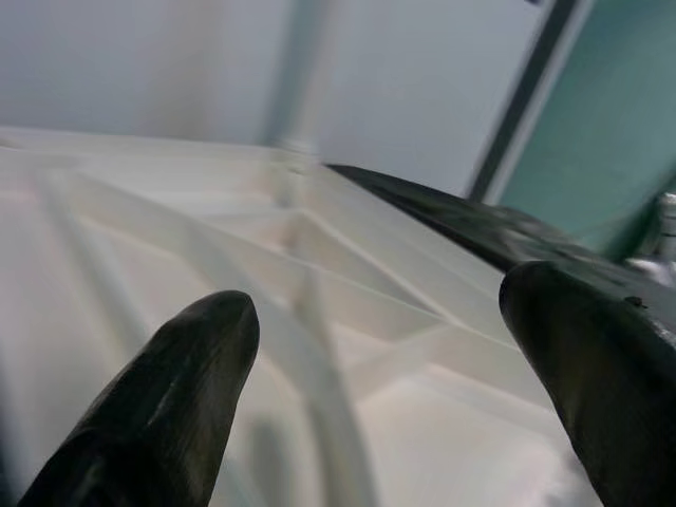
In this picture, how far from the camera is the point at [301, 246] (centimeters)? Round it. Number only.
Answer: 32
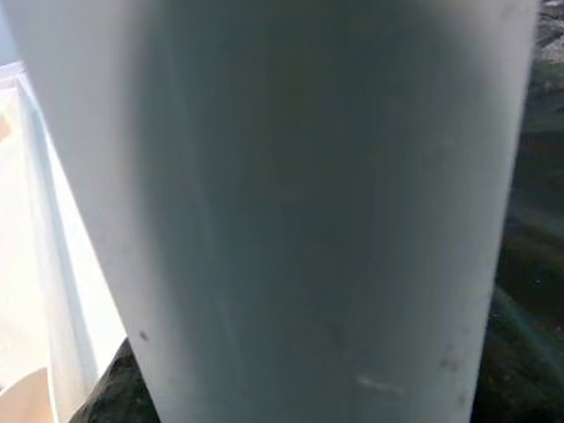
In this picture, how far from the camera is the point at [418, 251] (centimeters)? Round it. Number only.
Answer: 5
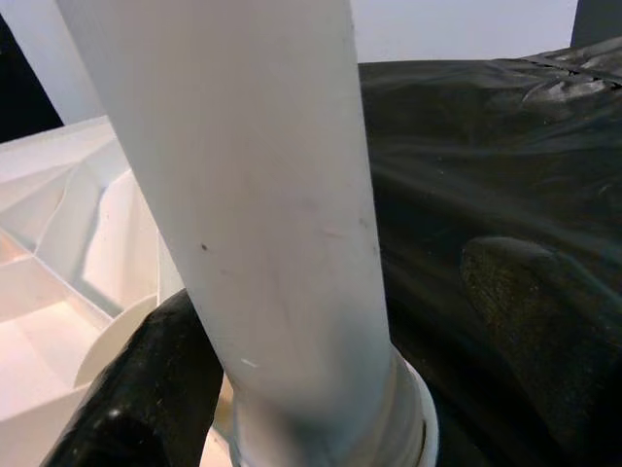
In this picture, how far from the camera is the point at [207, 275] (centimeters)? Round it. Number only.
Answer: 6
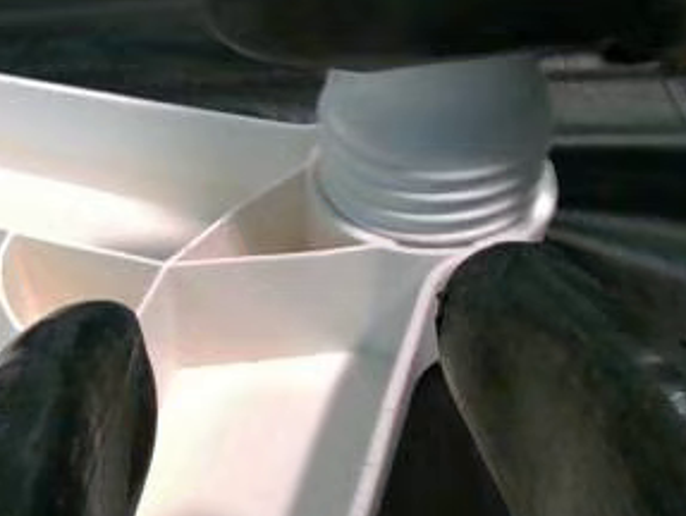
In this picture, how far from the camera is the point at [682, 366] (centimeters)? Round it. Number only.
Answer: 8
